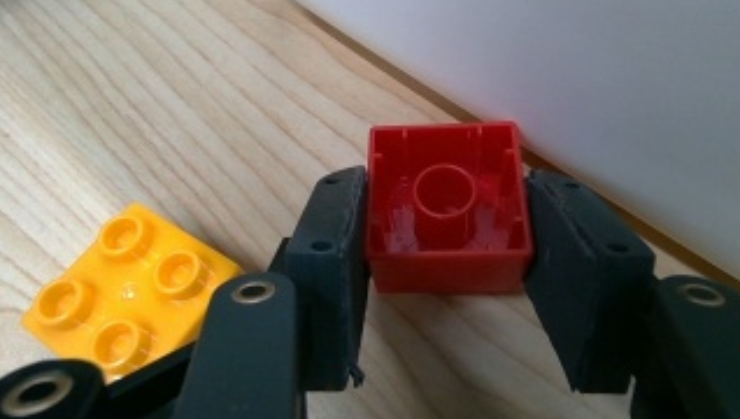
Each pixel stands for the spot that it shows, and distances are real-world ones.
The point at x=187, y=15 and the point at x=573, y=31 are 13.9 cm apart.
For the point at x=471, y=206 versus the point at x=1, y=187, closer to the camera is the point at x=471, y=206.
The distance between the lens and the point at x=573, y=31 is 8.0 cm.
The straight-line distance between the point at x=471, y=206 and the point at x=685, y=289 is 3.4 cm.
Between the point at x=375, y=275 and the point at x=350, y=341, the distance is 1.5 cm.
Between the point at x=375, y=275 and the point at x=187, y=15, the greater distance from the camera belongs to the point at x=187, y=15.
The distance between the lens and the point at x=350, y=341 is 7.8 cm.
